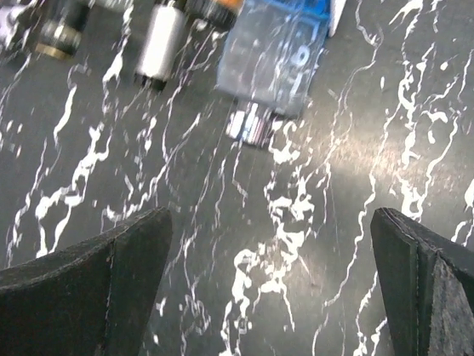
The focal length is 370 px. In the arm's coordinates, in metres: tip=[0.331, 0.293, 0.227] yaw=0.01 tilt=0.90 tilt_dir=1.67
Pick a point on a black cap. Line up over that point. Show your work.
Black cap: at (204, 8)
Spot straight below the gripper: (305, 194)
Error right in the picture ≈ -0.045 m
Error up in the picture ≈ 0.108 m
Picture right, in the arm's axes = (cos(yaw), sin(yaw)) = (cos(0.01), sin(0.01)) = (1.000, 0.010)
Picture up, in the arm's axes = (-sin(yaw), cos(yaw)) = (-0.010, 1.000)
Move = error right * picture right + error up * picture up = -0.045 * (1.000, 0.010) + 0.108 * (-0.010, 1.000) = (-0.046, 0.108) m
New position = tip + move = (0.331, 0.293) + (-0.046, 0.108) = (0.285, 0.401) m
Length of the move = sqrt((-0.046)^2 + 0.108^2) = 0.117 m
Already lined up (within 0.02 m)? 0.117 >= 0.02, so no
